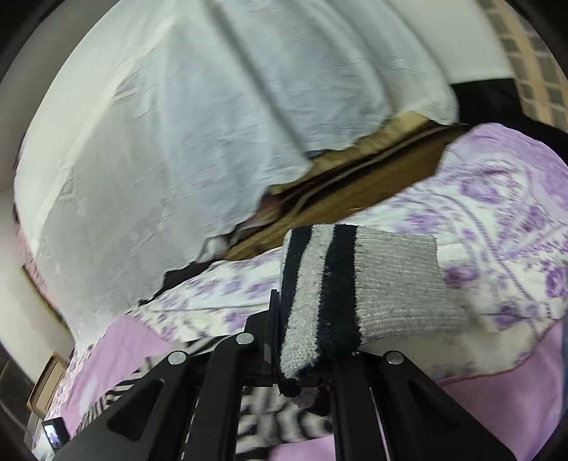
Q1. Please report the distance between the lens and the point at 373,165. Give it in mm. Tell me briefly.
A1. Its depth is about 447mm.

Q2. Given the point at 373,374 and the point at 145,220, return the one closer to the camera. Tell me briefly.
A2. The point at 373,374 is closest.

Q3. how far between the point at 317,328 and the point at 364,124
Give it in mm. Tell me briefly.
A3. Close to 456mm.

